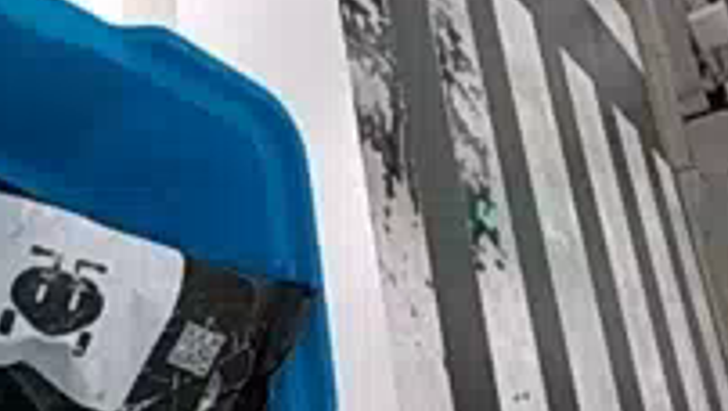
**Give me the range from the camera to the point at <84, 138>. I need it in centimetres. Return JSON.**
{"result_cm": 26}

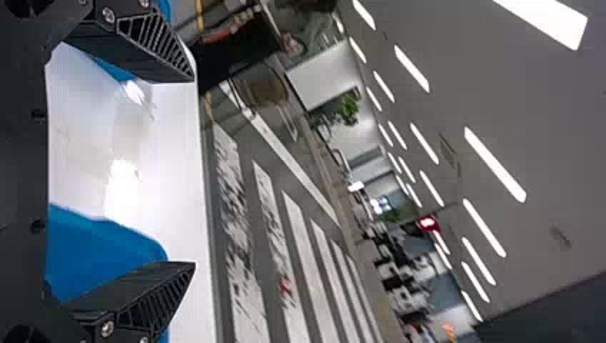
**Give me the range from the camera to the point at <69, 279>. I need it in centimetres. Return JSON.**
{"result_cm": 28}

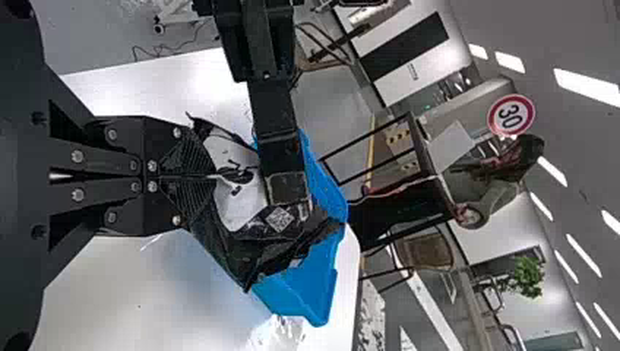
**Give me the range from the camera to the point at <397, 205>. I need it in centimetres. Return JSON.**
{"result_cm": 208}

